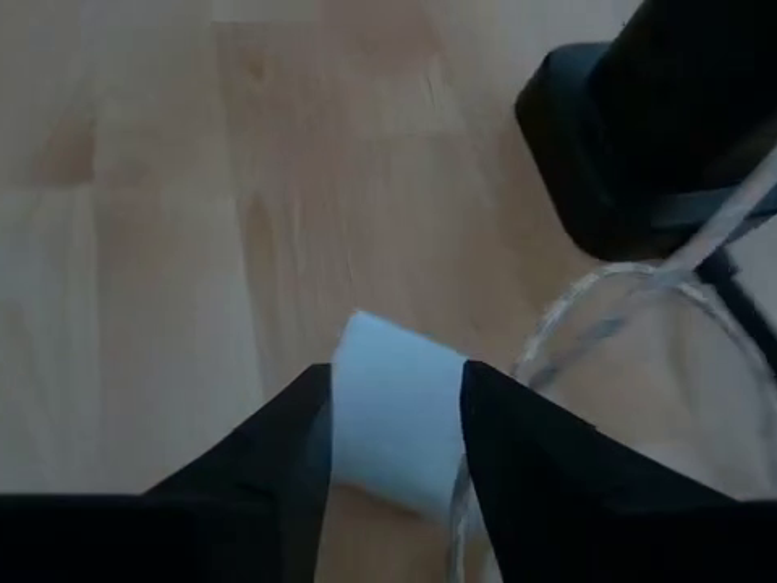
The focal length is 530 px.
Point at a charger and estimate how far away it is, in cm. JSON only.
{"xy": [389, 425], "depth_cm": 12.4}
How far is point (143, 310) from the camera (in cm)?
14.8
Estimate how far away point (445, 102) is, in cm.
19.7
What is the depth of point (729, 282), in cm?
16.9
